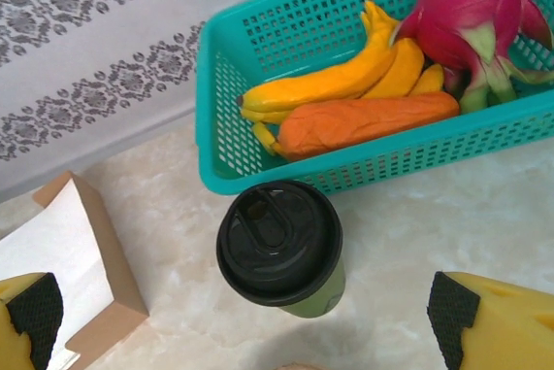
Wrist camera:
Left of the end effector or right of it, where's the coffee cup?
(a) right (b) left
Answer:
a
up or down, tool frame, gripper line to the dragon fruit, how far
(a) down 0.03 m (b) up 0.03 m
Answer:
b
How far must the end effector move forward until its tips are level with the teal basket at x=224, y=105?
(a) 0.87 m (b) 0.62 m (c) 0.32 m (d) 0.44 m
Answer:
c
